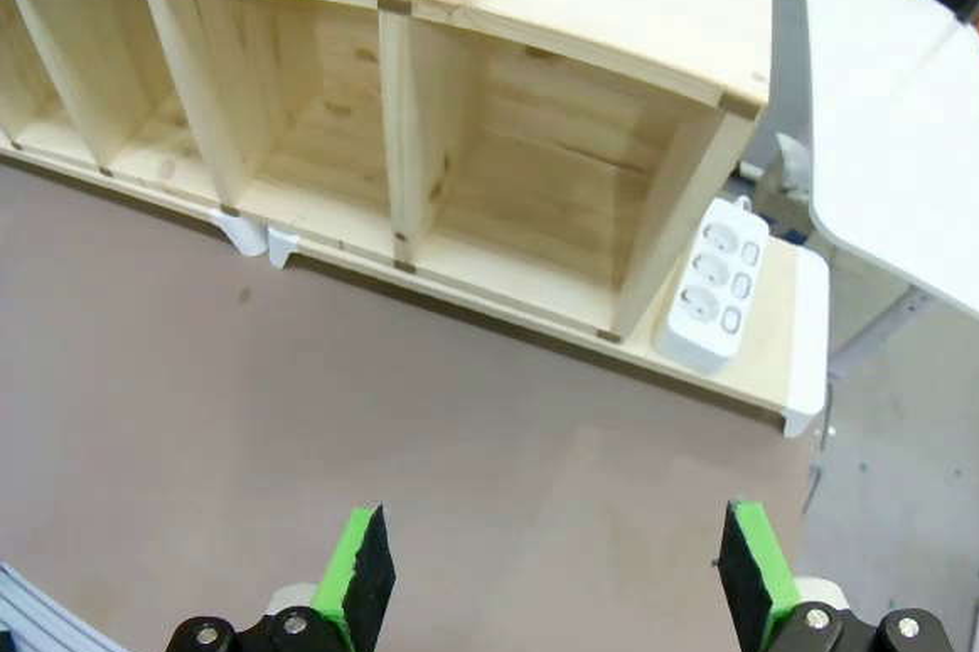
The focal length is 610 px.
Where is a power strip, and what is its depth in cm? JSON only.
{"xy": [718, 280], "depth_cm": 54.1}
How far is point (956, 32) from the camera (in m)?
1.205
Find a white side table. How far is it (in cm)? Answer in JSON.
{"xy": [910, 154], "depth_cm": 86.8}
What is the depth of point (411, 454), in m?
0.519
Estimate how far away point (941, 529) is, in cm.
155.7
